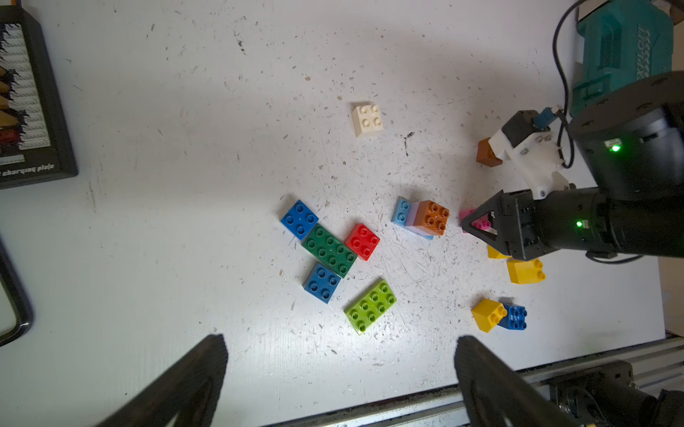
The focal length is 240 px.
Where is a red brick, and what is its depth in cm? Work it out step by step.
Location: (361, 242)
Edges: (350, 231), (373, 250)
Size in the image = sqrt((373 - 350)**2 + (250 - 231)**2) = 30 px
Real size ~ 3.5 cm
Distance = focal length * real size / size in the image = 240 * 3.5 / 30 = 28.0 cm
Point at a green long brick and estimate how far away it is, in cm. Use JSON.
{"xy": [329, 252], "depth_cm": 28.2}
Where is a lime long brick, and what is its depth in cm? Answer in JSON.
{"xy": [370, 304], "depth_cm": 29.3}
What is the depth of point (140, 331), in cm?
23.3
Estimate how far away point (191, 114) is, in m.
0.259
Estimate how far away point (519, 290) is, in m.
0.373
